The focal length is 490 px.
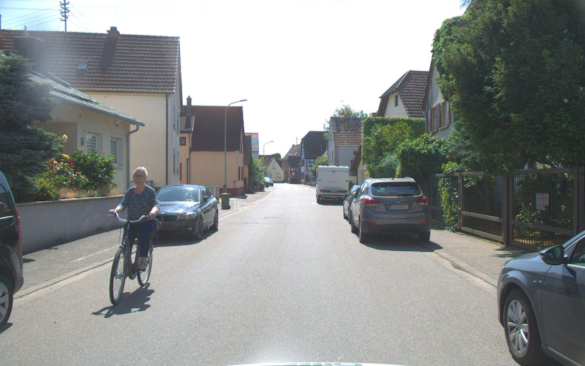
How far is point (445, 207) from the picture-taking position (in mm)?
16331

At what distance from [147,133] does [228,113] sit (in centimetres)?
2295

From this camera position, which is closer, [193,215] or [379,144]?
[193,215]

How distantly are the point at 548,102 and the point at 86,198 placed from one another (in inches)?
486

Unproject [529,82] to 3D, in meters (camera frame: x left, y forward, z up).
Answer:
(-4.53, 9.63, 1.83)

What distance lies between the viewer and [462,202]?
14997 mm

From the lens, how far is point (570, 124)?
8738 mm

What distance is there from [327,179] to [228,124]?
1844 centimetres

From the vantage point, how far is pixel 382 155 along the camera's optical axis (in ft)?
85.0

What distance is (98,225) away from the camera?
14979mm

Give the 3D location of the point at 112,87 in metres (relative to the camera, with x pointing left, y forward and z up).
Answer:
(10.95, 29.11, 5.19)

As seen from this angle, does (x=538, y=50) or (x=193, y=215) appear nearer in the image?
(x=538, y=50)

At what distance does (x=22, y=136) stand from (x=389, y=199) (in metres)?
8.46

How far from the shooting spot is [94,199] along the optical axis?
48.3 ft

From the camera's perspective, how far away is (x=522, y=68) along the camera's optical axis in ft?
31.1

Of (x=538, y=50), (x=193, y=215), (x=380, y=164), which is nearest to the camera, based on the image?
(x=538, y=50)

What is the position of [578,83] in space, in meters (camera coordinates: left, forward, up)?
(-5.37, 9.39, 1.76)

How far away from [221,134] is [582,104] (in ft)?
144

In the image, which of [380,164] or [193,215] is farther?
[380,164]

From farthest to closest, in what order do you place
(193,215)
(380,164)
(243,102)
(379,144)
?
1. (243,102)
2. (379,144)
3. (380,164)
4. (193,215)

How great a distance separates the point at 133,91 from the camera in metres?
29.0

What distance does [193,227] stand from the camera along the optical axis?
13656mm

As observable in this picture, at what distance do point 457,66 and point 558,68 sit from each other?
7.59 ft
